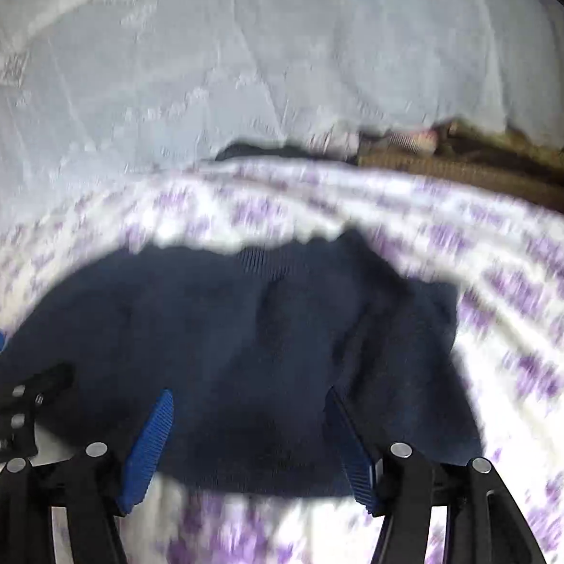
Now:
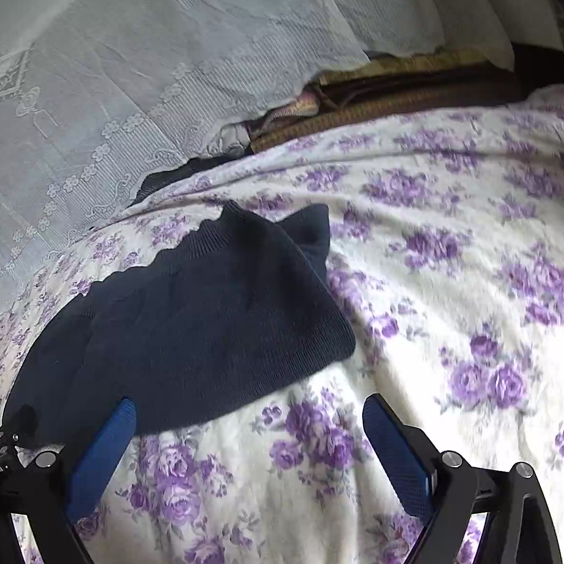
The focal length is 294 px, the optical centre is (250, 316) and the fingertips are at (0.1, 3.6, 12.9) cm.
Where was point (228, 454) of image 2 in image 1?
[317, 545]
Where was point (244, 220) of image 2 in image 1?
[371, 257]
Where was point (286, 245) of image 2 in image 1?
[428, 316]
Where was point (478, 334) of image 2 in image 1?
[552, 481]
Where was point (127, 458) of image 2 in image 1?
[169, 504]
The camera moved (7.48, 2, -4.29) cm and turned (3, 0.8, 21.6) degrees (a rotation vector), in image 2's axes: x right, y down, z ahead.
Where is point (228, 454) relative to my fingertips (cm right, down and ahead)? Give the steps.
Same point in image 1: (317, 545)
Lens distortion: too large to triangulate
Depth ≈ 13.5 cm
Right of the camera ≈ -1.1 cm
Down from the camera ≈ 6.9 cm
Offset = (right, down, depth) − fingertips = (-1.1, 6.9, 13.5) − (0.1, 3.6, 12.9) = (-1.2, 3.3, 0.6) cm
Between the fingers? no
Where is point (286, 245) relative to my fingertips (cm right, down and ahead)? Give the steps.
Same point in image 1: (428, 316)
Lens distortion: too large to triangulate
Depth ≈ 19.2 cm
Right of the camera ≈ 2.4 cm
Down from the camera ≈ -4.8 cm
Offset = (right, down, depth) − fingertips = (2.4, -4.8, 19.2) − (0.1, 3.6, 12.9) = (2.3, -8.4, 6.3) cm
Between the fingers? no
